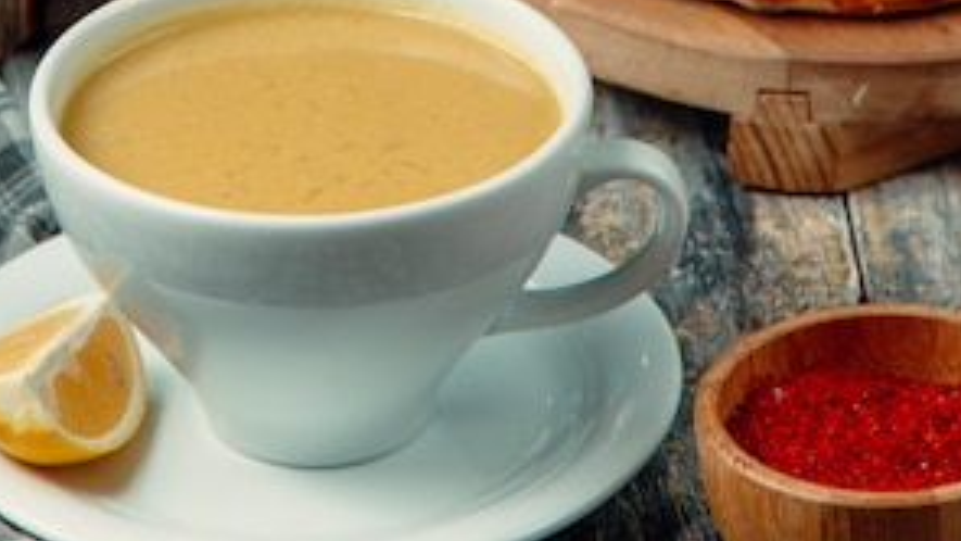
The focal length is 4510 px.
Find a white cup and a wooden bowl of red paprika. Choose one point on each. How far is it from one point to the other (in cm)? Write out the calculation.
White cup: pixel (343, 275), depth ≈ 93.5 cm
Wooden bowl of red paprika: pixel (887, 457), depth ≈ 95.2 cm
Offset across the image ≈ 12.2 cm
Depth offset = 95.2 − 93.5 = 1.7 cm
Total distance = √(offset across the image² + depth offset²) = √(12.2² + 1.7²) = 12.3 cm
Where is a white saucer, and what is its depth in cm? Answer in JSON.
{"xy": [333, 519], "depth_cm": 96.6}
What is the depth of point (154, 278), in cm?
94.7
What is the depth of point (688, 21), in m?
1.15
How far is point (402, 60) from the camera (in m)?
1.01
